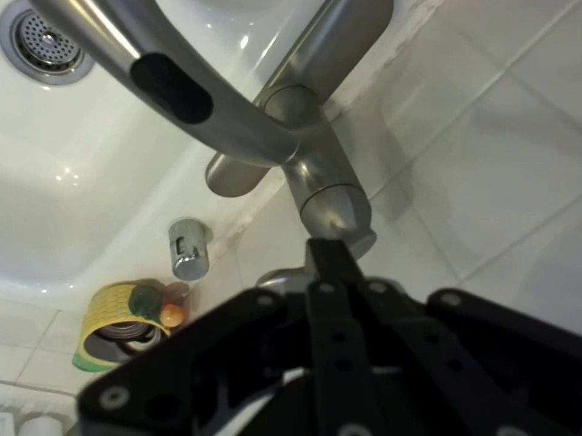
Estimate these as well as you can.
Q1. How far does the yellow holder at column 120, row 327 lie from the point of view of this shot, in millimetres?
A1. Its depth is about 602 millimetres.

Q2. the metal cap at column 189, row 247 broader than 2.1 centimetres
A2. yes

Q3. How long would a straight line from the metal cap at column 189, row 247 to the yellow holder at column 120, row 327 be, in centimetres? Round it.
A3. Close to 18 centimetres.

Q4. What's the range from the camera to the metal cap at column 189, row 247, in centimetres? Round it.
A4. I'd estimate 50 centimetres.

